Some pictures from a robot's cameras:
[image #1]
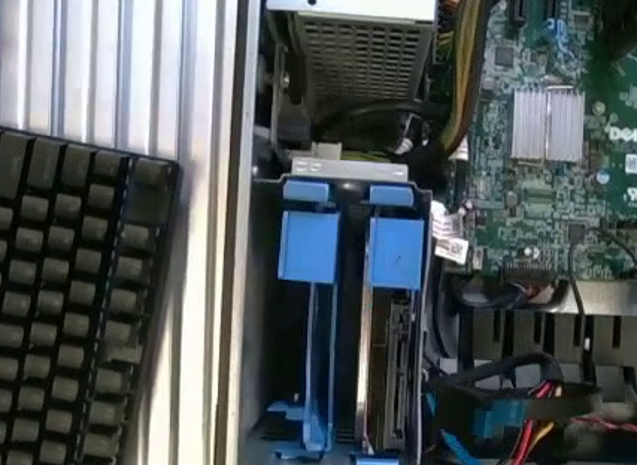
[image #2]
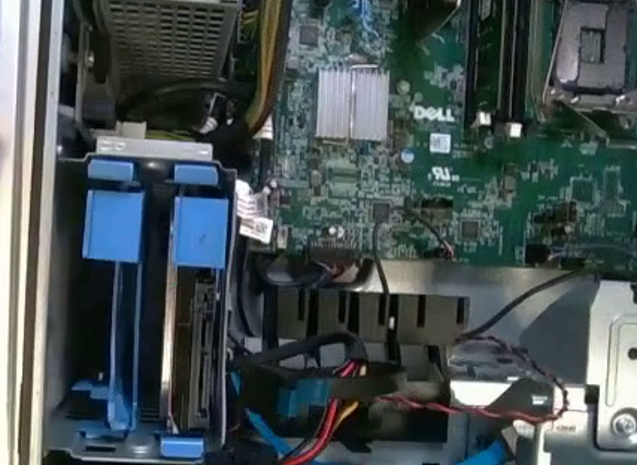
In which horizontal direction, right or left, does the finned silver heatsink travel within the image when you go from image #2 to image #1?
right
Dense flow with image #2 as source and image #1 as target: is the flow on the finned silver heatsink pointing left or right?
right
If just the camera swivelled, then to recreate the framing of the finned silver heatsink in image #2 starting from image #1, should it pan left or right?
right
